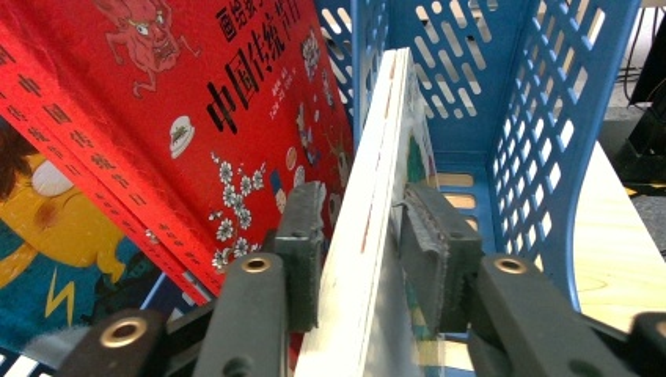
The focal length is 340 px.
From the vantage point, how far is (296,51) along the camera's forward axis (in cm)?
16.8

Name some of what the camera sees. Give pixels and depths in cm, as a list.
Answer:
- thin white-edged book (377, 228): 8.7 cm

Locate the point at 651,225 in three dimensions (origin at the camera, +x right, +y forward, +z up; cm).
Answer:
(85.3, 90.6, -10.0)

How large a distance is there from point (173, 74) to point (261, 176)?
0.159ft

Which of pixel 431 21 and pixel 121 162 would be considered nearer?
pixel 121 162

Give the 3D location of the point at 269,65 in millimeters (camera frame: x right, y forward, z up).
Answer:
(-25, 139, 50)

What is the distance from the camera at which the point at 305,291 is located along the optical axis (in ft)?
0.230

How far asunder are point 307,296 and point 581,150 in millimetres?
112

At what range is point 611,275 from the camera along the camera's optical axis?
0.706ft

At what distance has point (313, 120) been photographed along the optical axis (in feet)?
0.605

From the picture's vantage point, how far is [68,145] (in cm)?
6.9

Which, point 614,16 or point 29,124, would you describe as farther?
point 614,16

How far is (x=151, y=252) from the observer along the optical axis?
116 mm

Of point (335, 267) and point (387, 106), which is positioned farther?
point (387, 106)

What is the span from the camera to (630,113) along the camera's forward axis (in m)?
1.215

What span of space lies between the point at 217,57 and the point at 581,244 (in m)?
0.256

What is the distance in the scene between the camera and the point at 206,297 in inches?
4.89

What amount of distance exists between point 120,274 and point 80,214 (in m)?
0.039
